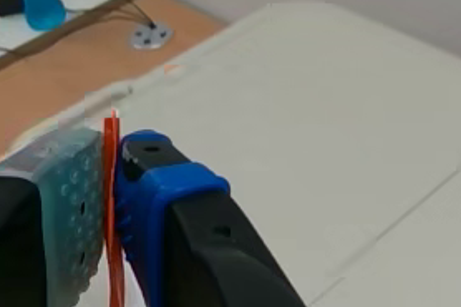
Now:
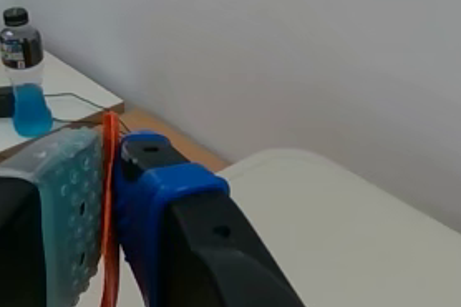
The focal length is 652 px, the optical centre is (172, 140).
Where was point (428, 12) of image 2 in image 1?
out of view
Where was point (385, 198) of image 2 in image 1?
[402, 40]
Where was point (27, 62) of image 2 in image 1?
out of view
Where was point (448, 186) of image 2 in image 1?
out of view
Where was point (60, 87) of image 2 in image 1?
out of view
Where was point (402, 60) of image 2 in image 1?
out of view
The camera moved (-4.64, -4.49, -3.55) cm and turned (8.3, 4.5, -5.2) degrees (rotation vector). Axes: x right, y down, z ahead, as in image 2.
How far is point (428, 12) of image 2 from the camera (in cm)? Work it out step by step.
Match in image 1: out of view, so can't triangulate
Estimated depth ≈ 69.0 cm
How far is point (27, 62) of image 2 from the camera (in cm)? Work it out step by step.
Match in image 1: out of view, so can't triangulate
Estimated depth ≈ 108.1 cm
